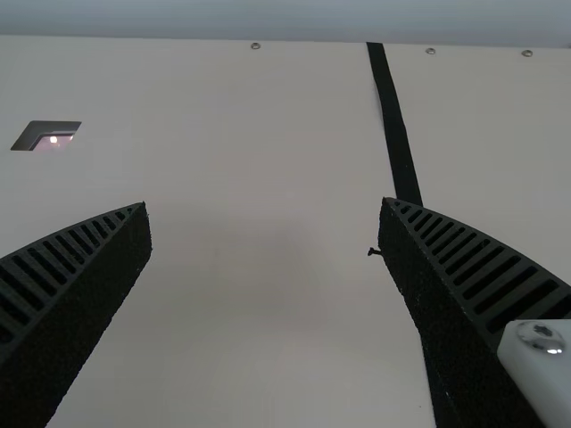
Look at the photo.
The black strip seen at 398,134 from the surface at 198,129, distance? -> roughly 9.0 in
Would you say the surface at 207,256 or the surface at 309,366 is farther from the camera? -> the surface at 207,256
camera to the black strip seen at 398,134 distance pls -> roughly 15.7 in
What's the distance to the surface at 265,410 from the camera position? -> roughly 9.3 in
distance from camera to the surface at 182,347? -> roughly 10.2 in
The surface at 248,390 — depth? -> roughly 9.6 in
